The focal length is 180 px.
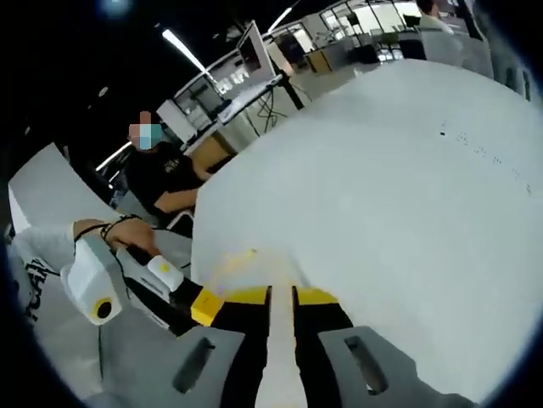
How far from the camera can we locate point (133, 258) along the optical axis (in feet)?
0.365

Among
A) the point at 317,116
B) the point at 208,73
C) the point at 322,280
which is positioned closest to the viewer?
the point at 322,280

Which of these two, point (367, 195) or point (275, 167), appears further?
point (275, 167)

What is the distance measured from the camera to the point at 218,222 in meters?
0.419

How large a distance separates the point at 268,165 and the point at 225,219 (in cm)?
17.6

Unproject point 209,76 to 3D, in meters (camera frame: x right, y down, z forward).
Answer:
(-1.668, -3.158, 3.302)

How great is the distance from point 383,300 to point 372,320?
0.024m

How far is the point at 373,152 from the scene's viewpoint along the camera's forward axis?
0.280m

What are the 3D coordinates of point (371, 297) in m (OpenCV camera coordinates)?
(0.100, 0.098, 0.158)

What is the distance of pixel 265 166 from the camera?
45.9 centimetres

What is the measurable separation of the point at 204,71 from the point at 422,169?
4841 millimetres

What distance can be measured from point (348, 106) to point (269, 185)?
13.09 inches

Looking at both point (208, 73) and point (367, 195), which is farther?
point (208, 73)

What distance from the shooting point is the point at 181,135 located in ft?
11.309

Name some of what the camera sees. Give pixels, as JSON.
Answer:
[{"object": "black shirt", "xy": [170, 178]}]

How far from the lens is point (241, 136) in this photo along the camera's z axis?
2.035 meters

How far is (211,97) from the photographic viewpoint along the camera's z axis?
11.739 feet

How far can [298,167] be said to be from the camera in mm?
374
